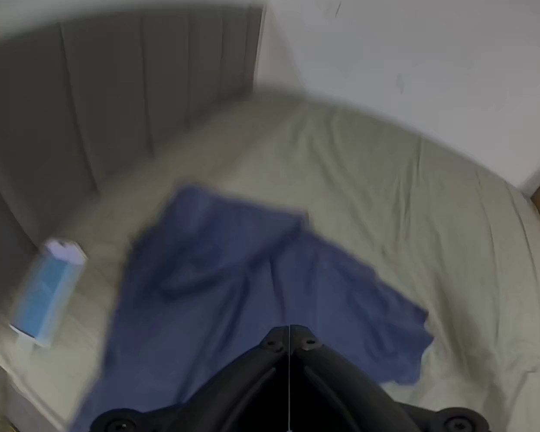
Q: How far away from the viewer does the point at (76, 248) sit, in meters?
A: roughly 0.305 meters
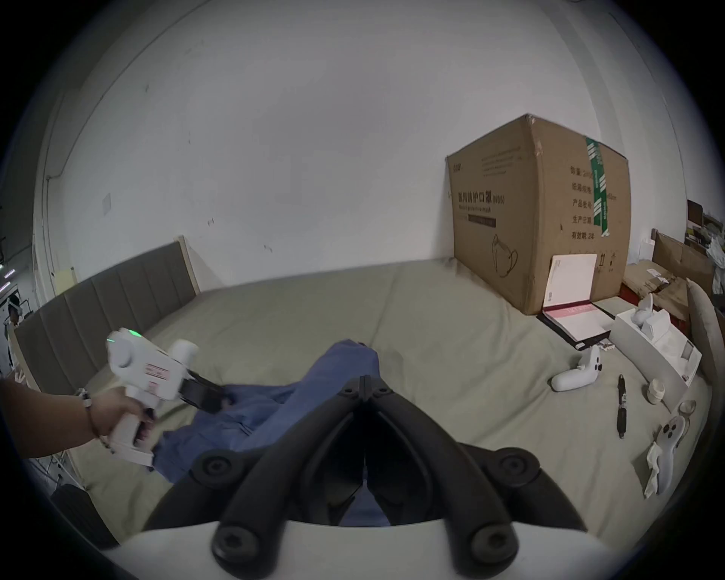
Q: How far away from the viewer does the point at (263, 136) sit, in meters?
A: roughly 0.802 meters
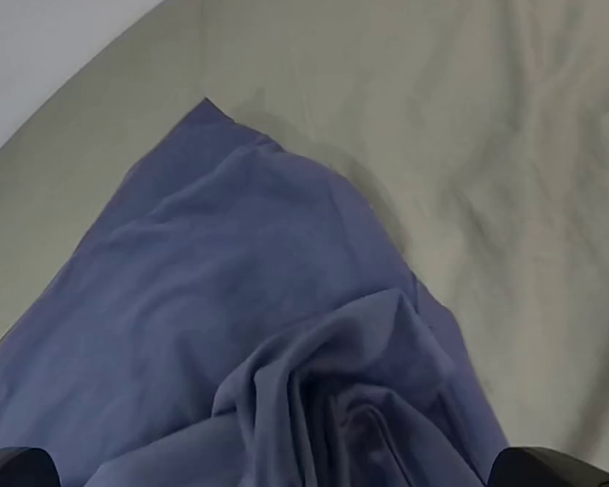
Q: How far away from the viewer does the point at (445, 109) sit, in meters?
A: roughly 0.240 meters
